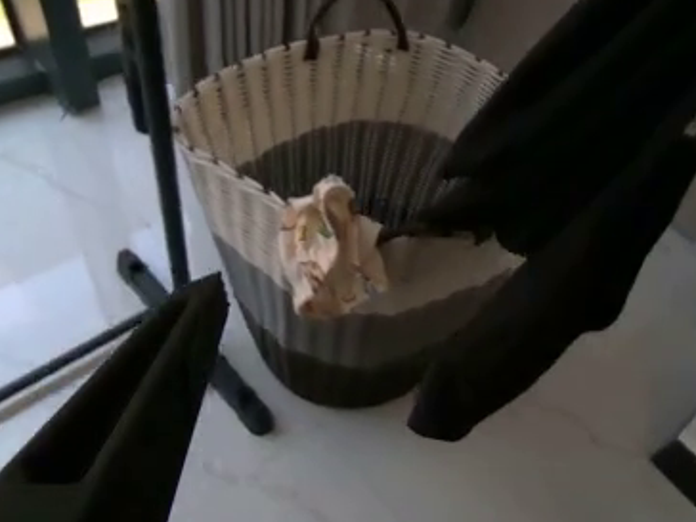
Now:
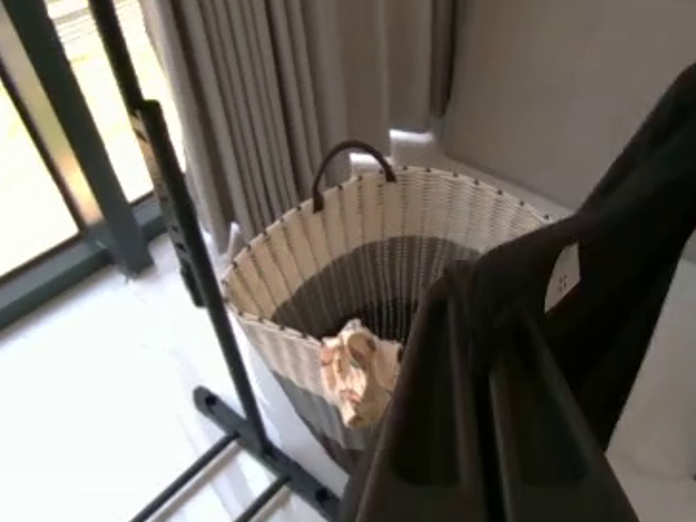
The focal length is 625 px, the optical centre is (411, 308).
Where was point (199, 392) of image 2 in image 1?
[124, 257]
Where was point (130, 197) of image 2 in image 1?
[87, 22]
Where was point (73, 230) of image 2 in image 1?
[8, 40]
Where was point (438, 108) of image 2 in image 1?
[455, 22]
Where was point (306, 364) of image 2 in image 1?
[262, 229]
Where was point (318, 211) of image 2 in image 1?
[309, 59]
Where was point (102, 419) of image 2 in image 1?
[1, 263]
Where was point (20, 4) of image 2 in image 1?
out of view
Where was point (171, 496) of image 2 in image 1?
[67, 364]
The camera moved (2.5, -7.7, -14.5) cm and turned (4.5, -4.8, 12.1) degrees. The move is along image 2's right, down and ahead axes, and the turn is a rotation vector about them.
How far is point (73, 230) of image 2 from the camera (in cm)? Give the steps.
Match in image 1: (8, 40)
Lens distortion: small
Corrected for the turn = (8, 40) rotated by (-4.5, 4.8, -12.1) degrees = (49, 185)
Parallax in y = 185 - 230 = -45 px
Pixels from centre = 185 - 308 = -123 px
Depth = (focal length * move down - pixels from centre * move ahead) / parallax = (625 * (-7.7) - (-123) * (-14.5)) / (-45) = (-4812.5 - 1783.5) / (-45) = -6596 / (-45) = 146.6 cm
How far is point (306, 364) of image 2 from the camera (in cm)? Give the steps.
Match in image 1: (262, 229)
Lens distortion: small
Corrected for the turn = (262, 229) rotated by (-4.5, 4.8, -12.1) degrees = (309, 306)
Parallax in y = 306 - 364 = -58 px
Pixels from centre = 306 - 308 = -2 px
Depth = (focal length * move down - pixels from centre * move ahead) / parallax = (625 * (-7.7) - (-2) * (-14.5)) / (-58) = (-4812.5 - 29) / (-58) = -4841.5 / (-58) = 83.5 cm
